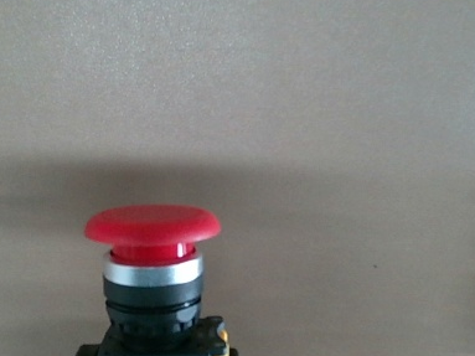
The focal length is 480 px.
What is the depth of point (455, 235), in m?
0.216
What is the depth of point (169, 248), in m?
0.138
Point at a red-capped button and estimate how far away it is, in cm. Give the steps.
Location: (149, 233)
Opposite edges: (86, 235), (215, 235)
Apparent size = 215 - 86 = 129 px
Physical size ≈ 3.9 cm
Depth = focal length * physical size / apparent size = 480 * 3.9 / 129 = 14.5 cm
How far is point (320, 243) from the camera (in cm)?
21.3
